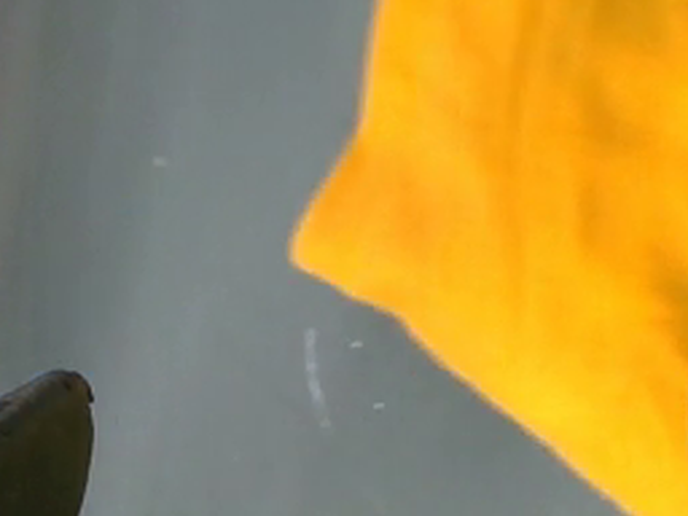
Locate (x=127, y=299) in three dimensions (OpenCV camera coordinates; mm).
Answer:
(-92, 18, 459)

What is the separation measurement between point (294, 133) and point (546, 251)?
15.1 centimetres

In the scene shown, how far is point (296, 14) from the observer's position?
0.346 meters

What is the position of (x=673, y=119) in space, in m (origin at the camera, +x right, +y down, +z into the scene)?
(0.065, -0.027, 0.203)

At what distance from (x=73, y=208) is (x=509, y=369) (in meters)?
0.303

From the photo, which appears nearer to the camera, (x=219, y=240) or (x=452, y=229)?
(x=452, y=229)

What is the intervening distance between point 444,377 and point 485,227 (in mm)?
91

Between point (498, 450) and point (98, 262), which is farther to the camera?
point (98, 262)

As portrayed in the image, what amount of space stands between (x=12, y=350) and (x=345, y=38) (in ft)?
1.041

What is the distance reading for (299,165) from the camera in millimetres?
355

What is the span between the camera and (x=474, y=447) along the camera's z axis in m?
0.308

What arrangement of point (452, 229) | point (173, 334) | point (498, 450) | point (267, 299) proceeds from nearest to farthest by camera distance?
1. point (452, 229)
2. point (498, 450)
3. point (267, 299)
4. point (173, 334)

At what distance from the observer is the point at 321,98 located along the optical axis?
341mm

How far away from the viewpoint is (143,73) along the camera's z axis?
1.395 ft

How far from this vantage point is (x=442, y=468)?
320mm

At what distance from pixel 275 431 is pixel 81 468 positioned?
241 millimetres

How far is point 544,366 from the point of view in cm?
22.9

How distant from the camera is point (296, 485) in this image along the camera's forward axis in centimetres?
38.0

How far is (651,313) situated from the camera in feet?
0.692

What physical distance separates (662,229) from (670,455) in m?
0.047

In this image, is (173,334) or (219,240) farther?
(173,334)

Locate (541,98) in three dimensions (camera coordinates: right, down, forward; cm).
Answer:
(4.2, -3.4, 22.2)

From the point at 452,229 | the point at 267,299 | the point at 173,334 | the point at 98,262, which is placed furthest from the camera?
the point at 98,262
